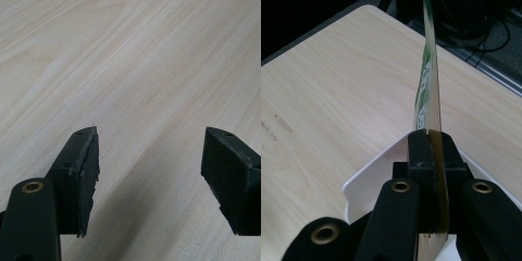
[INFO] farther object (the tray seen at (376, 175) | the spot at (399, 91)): The spot at (399, 91).
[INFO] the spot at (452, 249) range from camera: 290 millimetres.
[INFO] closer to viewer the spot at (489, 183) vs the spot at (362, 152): The spot at (489, 183).
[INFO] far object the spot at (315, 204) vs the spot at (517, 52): The spot at (517, 52).
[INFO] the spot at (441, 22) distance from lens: 1386 millimetres.
